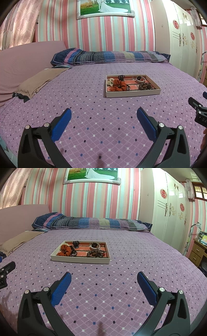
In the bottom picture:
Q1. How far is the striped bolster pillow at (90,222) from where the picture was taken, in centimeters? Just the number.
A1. 118.3

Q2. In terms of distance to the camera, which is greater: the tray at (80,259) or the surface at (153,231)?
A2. surface at (153,231)

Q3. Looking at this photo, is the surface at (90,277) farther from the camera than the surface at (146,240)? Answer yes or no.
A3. No.

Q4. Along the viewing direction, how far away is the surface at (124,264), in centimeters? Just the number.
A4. 41.6

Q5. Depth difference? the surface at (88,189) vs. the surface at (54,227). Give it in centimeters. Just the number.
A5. 31.7

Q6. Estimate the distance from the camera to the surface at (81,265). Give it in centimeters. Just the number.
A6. 38.3

